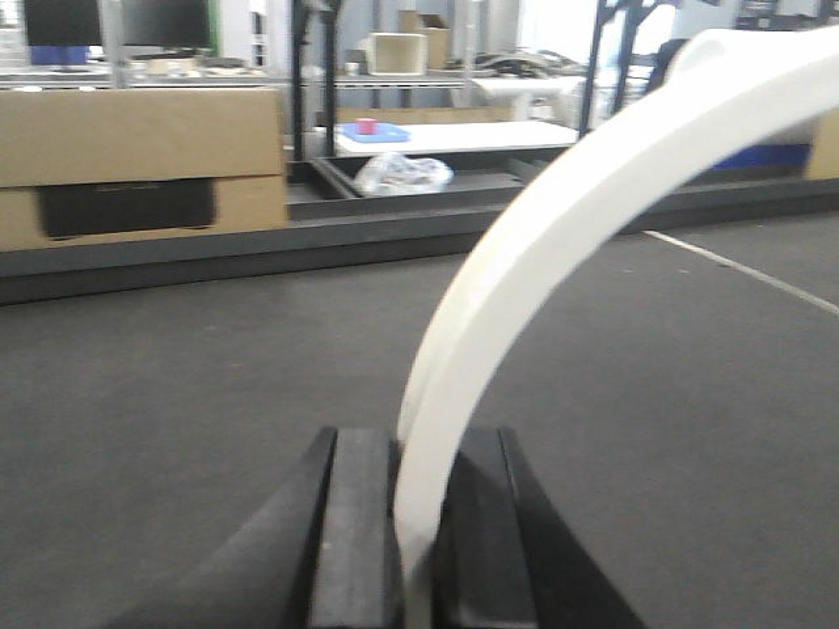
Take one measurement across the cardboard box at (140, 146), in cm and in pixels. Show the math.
Real size ≈ 20.5 cm
Edge pixels: (139, 90), (143, 239)
Size in pixels = √((143 − 139)² + (239 − 90)²) = 149 px
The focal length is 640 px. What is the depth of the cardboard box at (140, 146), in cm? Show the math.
Depth = focal length × real size / size in pixels = 640 × 20.5 / 149 = 88.1 cm
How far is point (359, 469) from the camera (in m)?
0.09
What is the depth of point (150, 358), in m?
0.78
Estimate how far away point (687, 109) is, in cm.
7.8
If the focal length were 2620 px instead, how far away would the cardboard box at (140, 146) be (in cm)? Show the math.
Depth = focal length × real size / size in pixels = 2620 × 20.5 / 149 = 360.5 cm
